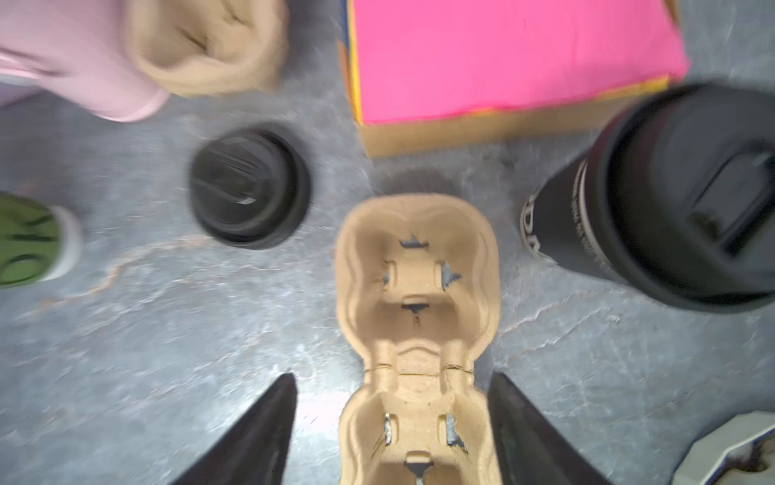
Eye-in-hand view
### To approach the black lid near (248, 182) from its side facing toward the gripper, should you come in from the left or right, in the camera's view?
Right

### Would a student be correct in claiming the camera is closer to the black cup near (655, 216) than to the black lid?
Yes

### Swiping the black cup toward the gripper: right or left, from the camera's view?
Left

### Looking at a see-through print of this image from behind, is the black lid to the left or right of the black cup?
Right

